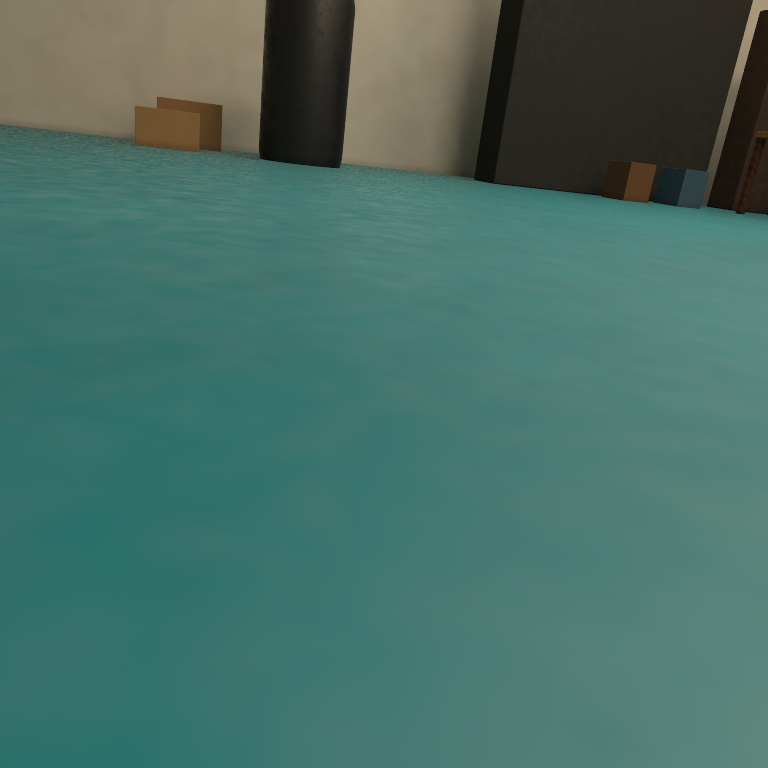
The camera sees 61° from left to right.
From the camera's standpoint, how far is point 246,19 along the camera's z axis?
4.071m

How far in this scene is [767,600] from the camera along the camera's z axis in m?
0.195

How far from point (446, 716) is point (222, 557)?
77mm

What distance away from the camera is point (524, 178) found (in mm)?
4090

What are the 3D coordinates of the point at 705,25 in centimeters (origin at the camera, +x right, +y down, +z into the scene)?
(201.8, -225.1, 408.7)

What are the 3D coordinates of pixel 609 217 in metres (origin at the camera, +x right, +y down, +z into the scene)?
(0.701, -0.518, 2.025)

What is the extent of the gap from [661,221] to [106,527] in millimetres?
2281

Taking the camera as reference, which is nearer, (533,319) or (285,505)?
(285,505)

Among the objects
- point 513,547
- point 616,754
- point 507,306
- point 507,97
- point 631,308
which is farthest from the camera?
point 507,97

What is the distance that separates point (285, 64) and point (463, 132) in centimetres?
194.6

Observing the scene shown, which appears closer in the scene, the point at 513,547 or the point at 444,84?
the point at 513,547

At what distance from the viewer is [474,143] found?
15.700 feet

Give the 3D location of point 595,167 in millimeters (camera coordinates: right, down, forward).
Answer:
(1367, -1400, 4209)

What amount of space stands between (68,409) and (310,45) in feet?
10.680

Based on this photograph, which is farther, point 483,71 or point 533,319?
point 483,71

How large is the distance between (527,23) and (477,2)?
88.3 cm

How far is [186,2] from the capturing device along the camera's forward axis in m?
3.946

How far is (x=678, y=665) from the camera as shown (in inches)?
6.47

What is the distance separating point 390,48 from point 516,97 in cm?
104.8

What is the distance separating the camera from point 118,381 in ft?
0.981

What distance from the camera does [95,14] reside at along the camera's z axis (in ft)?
12.574

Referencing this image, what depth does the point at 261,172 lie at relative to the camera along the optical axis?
7.058ft

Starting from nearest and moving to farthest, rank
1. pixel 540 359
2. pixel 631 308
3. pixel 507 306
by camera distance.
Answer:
pixel 540 359, pixel 507 306, pixel 631 308
